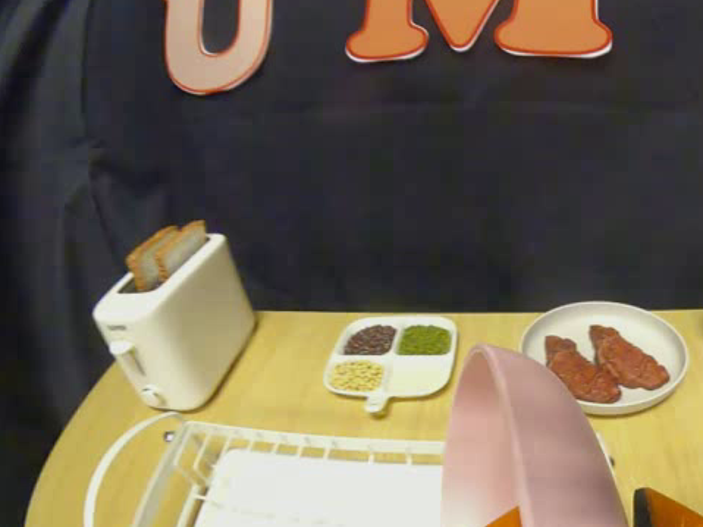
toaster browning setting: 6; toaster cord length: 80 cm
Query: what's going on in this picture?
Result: a robot gripper is holding something pink over a wooden table with a white toaster, a divided dish of beans, a plate of meat and a white dish rack.
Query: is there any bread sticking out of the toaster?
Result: yes, there are slices of bread poking out of the top.
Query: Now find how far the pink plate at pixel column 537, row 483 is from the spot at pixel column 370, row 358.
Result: Around 49.3 centimetres, point to point.
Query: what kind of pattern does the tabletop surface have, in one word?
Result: woodgrain
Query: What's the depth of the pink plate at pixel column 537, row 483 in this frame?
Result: The pink plate at pixel column 537, row 483 sits about 9.0 centimetres away.
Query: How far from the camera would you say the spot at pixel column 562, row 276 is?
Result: Somewhere near 65.2 centimetres.
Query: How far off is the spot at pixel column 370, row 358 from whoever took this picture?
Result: 57.7 centimetres.
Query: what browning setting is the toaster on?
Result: it's on setting 6
